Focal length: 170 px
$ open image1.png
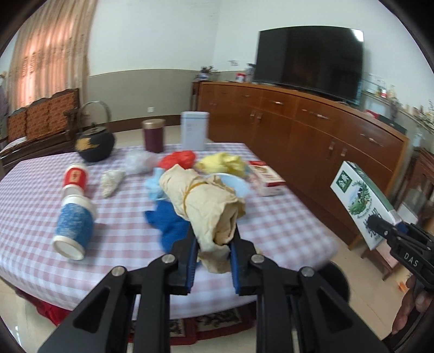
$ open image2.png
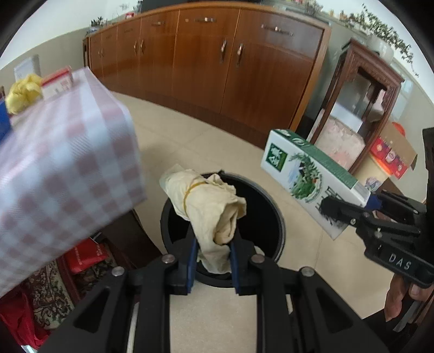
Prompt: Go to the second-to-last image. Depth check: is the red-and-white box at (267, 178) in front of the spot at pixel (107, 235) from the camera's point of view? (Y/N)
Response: N

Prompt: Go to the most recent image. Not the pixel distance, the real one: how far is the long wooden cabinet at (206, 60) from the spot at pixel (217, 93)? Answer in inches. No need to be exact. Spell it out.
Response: Eight inches

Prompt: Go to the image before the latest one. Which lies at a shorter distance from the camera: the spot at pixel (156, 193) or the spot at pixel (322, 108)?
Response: The spot at pixel (156, 193)

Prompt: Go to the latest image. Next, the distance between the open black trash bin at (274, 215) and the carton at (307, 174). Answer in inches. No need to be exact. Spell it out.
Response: Eight inches

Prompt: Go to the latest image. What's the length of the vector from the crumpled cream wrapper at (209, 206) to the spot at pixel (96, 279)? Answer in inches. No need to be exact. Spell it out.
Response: Sixteen inches

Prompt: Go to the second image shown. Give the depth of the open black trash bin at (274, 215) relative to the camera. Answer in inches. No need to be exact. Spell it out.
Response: Thirteen inches

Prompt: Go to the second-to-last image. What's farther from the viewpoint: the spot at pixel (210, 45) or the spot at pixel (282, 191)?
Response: The spot at pixel (210, 45)

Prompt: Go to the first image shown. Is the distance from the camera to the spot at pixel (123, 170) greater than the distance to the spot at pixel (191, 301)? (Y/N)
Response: Y

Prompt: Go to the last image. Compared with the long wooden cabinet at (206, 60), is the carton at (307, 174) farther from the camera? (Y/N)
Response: N

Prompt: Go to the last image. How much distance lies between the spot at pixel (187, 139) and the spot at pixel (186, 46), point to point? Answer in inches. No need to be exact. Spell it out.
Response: Twenty-two inches

